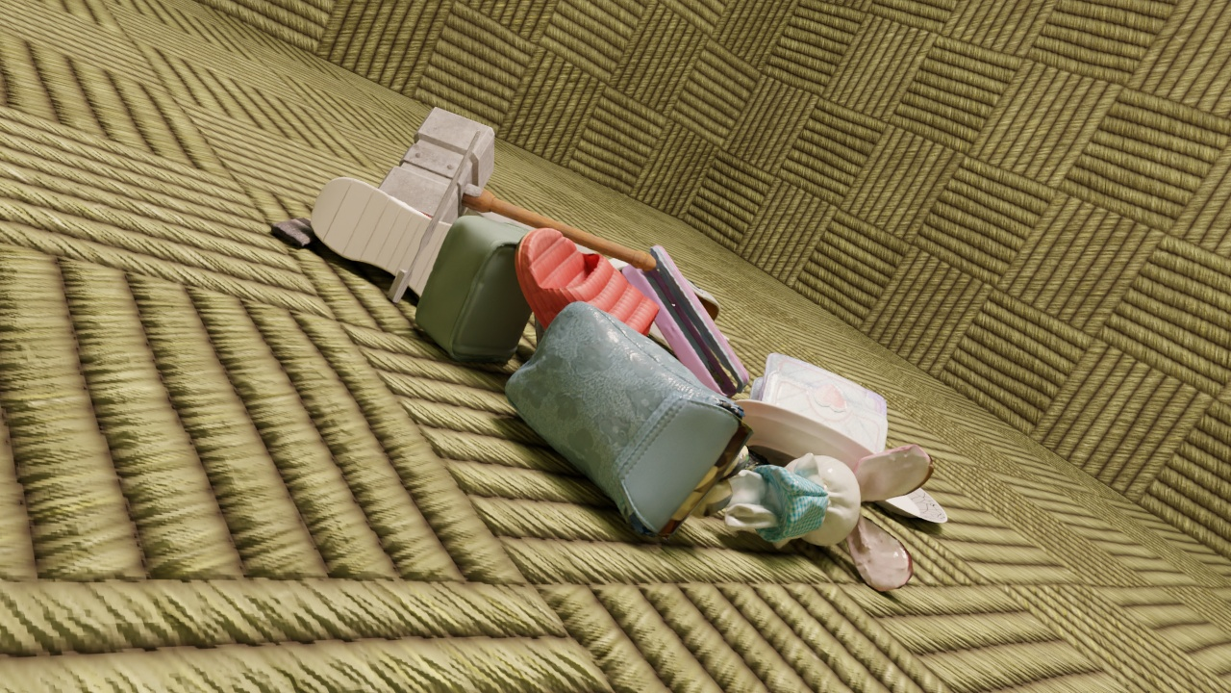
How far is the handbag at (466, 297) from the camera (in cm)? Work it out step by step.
Opposite edges: (476, 215), (476, 362)
Actual size ~ 13.5 cm
Apparent size = 362 - 215 = 147 px
Focal length ~ 880 px
Distance = focal length * actual size / apparent size = 880 * 13.5 / 147 = 80.8 cm
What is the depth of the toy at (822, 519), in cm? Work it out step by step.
Opposite edges: (729, 479), (925, 479)
Actual size ~ 16.9 cm
Apparent size = 925 - 729 = 196 px
Distance = focal length * actual size / apparent size = 880 * 16.9 / 196 = 75.9 cm
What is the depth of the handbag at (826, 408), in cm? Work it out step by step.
Opposite edges: (755, 379), (887, 437)
Actual size ~ 16.7 cm
Apparent size = sqrt((887 - 755)**2 + (437 - 379)**2) = 144 px
Distance = focal length * actual size / apparent size = 880 * 16.7 / 144 = 102.1 cm
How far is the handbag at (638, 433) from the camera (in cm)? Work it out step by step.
Opposite edges: (522, 365), (699, 499)
Actual size ~ 17.3 cm
Apparent size = sqrt((699 - 522)**2 + (499 - 365)**2) = 222 px
Distance = focal length * actual size / apparent size = 880 * 17.3 / 222 = 68.6 cm
